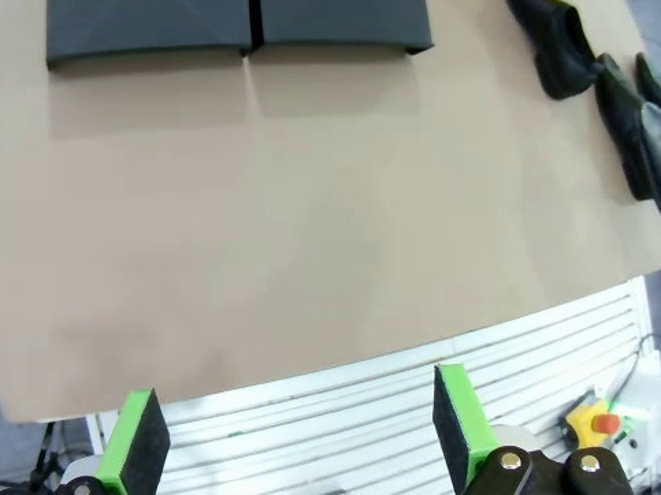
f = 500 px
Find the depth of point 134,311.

0.462 m

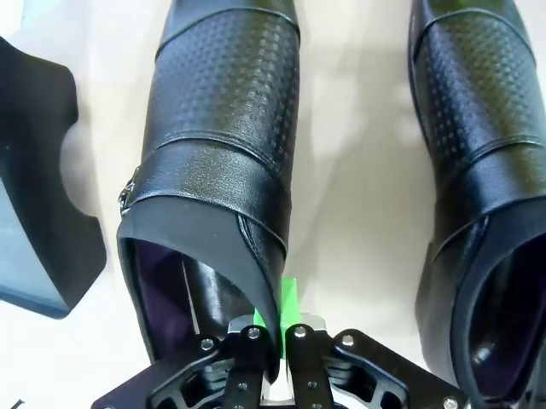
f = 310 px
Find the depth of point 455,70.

0.115 m

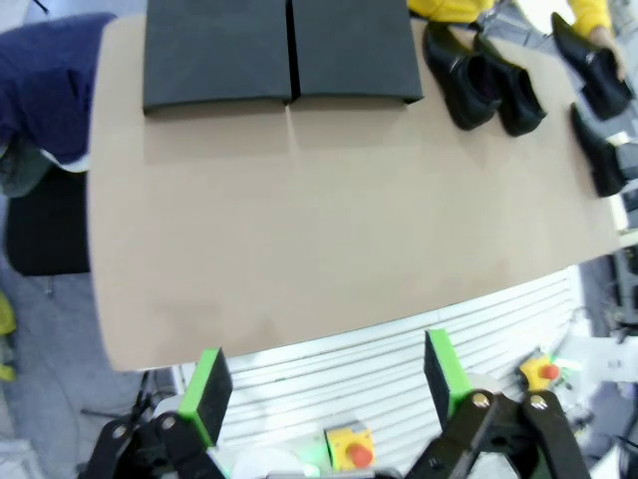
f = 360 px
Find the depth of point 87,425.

1.089 m

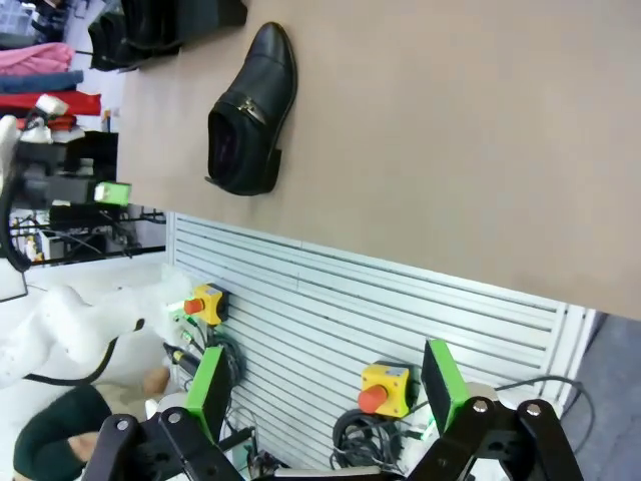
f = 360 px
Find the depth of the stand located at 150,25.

0.542 m

